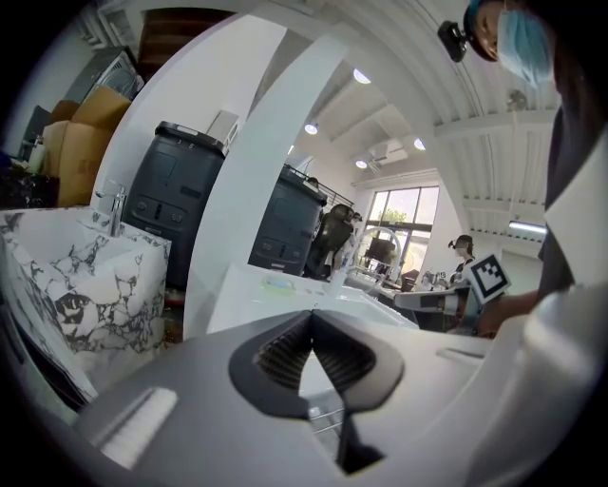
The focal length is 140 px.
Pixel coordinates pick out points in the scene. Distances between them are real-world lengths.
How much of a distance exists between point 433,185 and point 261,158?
6.599 meters

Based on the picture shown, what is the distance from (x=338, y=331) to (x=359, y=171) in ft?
24.944

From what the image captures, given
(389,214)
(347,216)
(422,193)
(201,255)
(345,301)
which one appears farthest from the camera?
(389,214)

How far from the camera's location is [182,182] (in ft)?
1.997

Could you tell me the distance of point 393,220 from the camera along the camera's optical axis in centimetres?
559.4

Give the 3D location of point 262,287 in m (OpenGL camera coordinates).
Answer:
(-0.145, -0.150, -0.451)

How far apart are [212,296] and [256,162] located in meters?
0.550

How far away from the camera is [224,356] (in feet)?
0.166

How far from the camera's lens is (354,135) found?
15.552ft

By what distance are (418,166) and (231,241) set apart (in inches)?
253.36

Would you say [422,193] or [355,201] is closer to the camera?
[422,193]

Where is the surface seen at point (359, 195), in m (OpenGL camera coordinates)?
(2.641, 2.358, -6.748)

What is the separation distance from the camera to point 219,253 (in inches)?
19.13

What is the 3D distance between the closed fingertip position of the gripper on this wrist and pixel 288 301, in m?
0.414

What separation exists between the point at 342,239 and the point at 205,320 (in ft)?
4.500

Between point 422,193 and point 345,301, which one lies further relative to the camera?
point 422,193

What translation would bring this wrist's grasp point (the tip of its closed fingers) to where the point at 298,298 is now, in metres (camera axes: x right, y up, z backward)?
(-0.037, -0.152, -0.399)

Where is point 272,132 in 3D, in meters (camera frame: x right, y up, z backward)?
(-0.137, 0.435, -0.479)

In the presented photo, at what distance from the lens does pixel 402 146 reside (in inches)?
162.72

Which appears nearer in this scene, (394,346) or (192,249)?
(394,346)

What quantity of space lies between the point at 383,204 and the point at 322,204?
6.217 metres

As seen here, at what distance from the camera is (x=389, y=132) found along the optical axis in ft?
12.874

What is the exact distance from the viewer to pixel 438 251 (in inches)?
146.94

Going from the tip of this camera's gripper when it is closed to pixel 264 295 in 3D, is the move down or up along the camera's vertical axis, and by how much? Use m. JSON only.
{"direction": "down", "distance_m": 0.121}

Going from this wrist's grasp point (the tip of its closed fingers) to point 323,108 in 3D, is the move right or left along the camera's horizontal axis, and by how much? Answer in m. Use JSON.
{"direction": "right", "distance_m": 0.590}

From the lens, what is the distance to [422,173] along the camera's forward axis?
161.34 inches

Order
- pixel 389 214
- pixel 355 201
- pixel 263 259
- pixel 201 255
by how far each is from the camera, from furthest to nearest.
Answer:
pixel 355 201 > pixel 389 214 > pixel 263 259 > pixel 201 255
